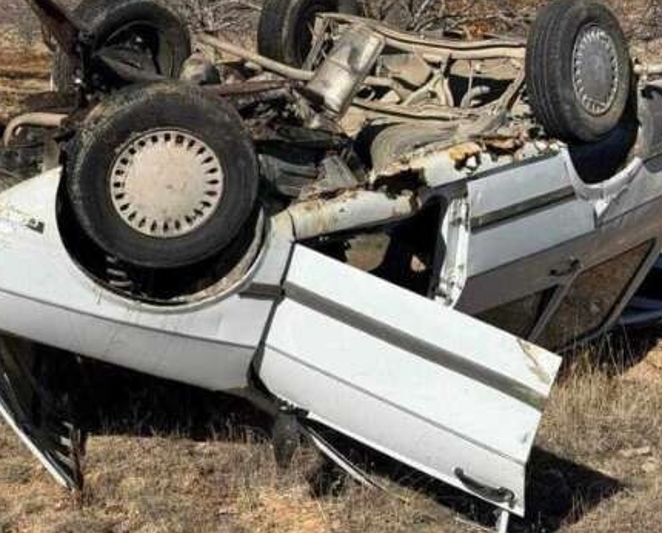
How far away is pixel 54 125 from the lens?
5148 mm

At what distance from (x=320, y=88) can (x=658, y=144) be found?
1.77 metres

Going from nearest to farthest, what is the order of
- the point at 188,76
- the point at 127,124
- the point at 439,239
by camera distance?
the point at 127,124 → the point at 439,239 → the point at 188,76

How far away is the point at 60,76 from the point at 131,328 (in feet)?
7.32

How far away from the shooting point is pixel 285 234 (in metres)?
4.49

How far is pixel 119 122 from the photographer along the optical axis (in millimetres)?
4153

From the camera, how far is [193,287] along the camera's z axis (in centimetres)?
449

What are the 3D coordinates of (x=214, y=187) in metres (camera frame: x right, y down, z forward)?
(-0.39, -0.26, 4.26)

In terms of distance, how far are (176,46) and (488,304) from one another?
2132mm

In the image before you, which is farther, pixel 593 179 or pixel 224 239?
pixel 593 179

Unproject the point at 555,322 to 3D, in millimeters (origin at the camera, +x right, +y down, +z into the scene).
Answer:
(1079, 272, 6257)

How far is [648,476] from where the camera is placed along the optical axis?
541cm

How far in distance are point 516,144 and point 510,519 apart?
1477 millimetres

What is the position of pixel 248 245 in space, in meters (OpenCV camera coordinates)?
(-0.28, -0.07, 4.44)

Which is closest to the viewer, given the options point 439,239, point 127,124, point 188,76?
point 127,124

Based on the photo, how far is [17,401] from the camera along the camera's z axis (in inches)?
194

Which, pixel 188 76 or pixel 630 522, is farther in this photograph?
pixel 188 76

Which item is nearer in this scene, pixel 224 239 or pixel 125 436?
pixel 224 239

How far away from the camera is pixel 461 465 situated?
445cm

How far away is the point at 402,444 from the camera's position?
451 cm

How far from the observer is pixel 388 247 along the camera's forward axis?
5.20m

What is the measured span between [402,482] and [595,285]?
189 cm

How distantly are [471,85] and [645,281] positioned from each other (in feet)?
6.99
